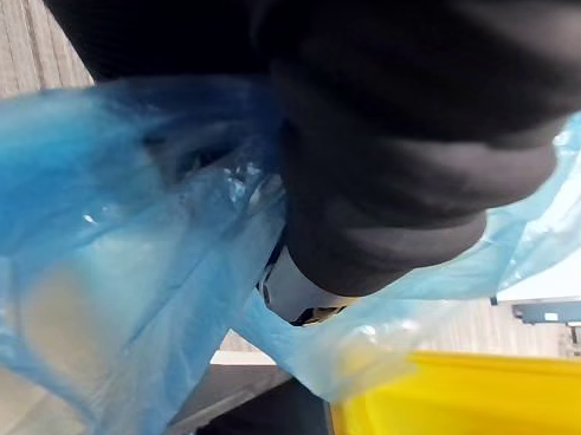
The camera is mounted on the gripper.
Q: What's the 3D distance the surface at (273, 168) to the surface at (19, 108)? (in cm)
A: approximately 6.5 cm
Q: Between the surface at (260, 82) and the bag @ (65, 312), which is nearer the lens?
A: the surface at (260, 82)
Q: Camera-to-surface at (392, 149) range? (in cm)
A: approximately 7.3 cm
